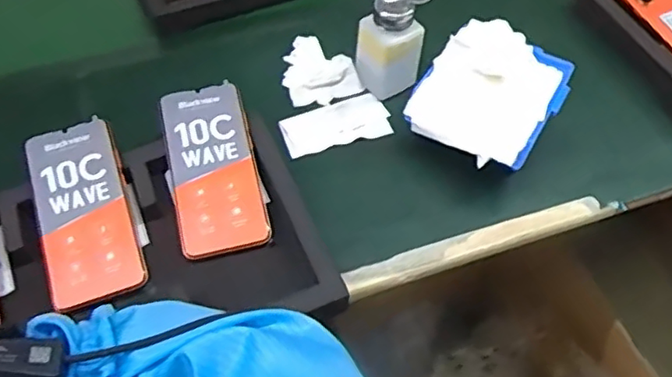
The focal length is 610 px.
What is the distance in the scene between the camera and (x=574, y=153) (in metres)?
0.637

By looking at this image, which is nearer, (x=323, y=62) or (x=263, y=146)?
(x=263, y=146)

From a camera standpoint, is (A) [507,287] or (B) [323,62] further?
(A) [507,287]

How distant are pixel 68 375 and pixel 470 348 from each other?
819mm

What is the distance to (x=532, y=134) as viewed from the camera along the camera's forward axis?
0.558 m

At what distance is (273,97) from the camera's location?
2.107 ft

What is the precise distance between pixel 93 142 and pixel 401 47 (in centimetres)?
30.4

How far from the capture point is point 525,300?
1039 millimetres

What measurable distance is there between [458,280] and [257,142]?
580 millimetres

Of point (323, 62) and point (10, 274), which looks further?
point (323, 62)

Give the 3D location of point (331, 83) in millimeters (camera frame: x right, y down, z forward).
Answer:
(-5, -112, 651)

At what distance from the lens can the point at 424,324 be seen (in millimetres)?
1083

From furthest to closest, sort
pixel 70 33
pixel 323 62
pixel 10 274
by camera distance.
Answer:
pixel 70 33
pixel 323 62
pixel 10 274

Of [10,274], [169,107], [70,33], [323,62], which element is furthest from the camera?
[70,33]

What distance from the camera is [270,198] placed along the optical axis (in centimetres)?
56.4

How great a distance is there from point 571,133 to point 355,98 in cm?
23.4

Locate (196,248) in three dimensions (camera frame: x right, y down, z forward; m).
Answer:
(-0.119, 0.051, 0.524)

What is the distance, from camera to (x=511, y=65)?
57.5 cm

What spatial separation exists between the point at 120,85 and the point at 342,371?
0.447m

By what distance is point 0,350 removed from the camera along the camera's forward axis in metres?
0.350

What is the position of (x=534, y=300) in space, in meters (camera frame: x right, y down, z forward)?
(0.336, 0.189, 1.035)

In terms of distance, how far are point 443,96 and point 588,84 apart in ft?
0.752

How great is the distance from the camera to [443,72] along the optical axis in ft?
1.905
